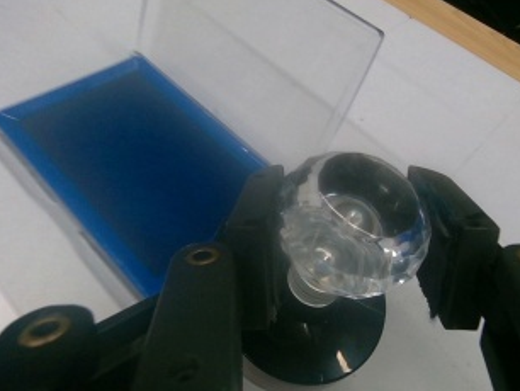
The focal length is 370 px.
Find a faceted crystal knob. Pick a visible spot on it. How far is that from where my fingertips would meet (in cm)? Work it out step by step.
Where the fingertips would meet: at (344, 208), depth ≈ 11.2 cm
Faceted crystal knob: at (354, 230), depth ≈ 8.4 cm
Forward = object depth - fingertip depth = 8.4 - 11.2 = -2.8 cm
Right of the fingertips ≈ 0.0 cm
Down from the fingertips ≈ 0.3 cm
Total distance = sqrt(forward^2 + right^2 + down^2) = sqrt((-2.8)^2 + 0.0^2 + 0.3^2) = 2.8 cm
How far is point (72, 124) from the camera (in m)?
0.19
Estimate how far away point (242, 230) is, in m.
0.08
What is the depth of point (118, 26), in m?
0.26
